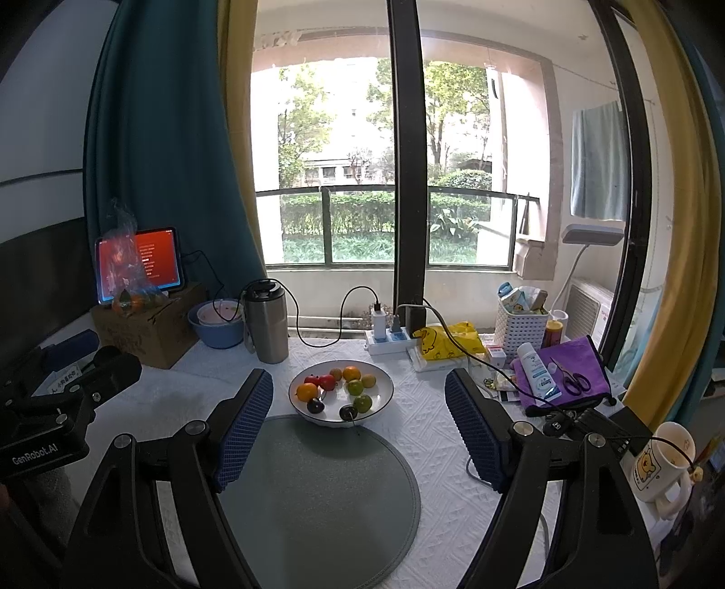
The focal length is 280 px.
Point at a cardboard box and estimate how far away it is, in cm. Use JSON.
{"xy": [159, 336], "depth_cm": 47.3}
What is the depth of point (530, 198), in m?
1.91
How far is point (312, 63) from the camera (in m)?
1.64
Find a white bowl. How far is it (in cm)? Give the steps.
Location: (381, 393)
Endpoints: (288, 393), (393, 393)
Span in pixels = 393 − 288 = 105 px
Real span ≈ 17.5 cm
Depth = focal length × real span ÷ span in pixels = 280 × 17.5 ÷ 105 = 46.7 cm
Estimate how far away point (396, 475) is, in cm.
30.8
